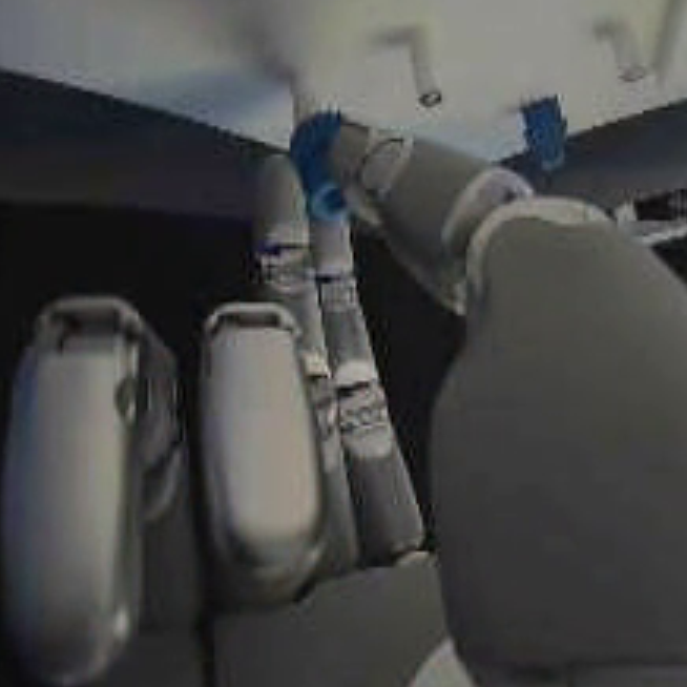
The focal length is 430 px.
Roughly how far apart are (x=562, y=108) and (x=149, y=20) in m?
0.18

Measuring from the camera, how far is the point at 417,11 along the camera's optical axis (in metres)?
0.11

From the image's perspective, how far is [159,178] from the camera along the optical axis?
0.19 m

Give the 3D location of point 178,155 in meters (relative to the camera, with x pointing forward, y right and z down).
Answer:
(0.169, -0.072, -0.062)

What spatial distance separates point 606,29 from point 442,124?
0.269 ft

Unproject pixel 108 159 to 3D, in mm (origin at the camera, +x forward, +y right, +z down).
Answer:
(156, -97, -57)

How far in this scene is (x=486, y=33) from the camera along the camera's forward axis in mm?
118

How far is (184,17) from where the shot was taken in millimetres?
93

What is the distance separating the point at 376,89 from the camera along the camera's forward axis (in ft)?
0.48

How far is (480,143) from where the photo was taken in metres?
0.21

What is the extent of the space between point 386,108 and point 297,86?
1.64 inches

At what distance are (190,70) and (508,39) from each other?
103 millimetres

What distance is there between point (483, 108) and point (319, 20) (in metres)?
0.10

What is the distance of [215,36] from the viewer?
103mm

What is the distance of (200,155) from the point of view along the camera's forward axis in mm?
175

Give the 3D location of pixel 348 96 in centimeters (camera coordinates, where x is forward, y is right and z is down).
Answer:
(14.7, 0.0, -7.3)

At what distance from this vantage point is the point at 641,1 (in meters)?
0.10
